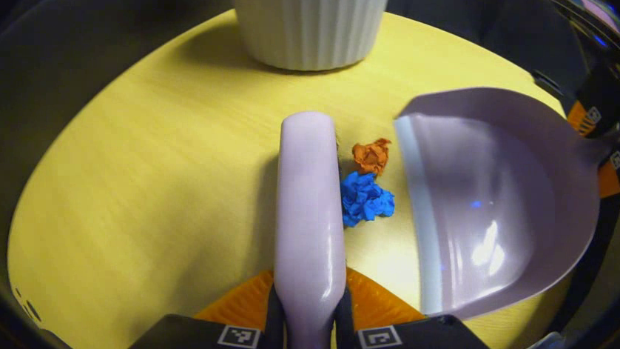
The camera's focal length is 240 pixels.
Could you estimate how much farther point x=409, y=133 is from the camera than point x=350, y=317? approximately 13.2 cm
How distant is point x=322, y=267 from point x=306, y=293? approximately 1.7 cm
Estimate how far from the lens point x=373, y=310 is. approximately 8.9 cm
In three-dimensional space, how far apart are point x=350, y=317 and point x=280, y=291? approximately 3.8 cm
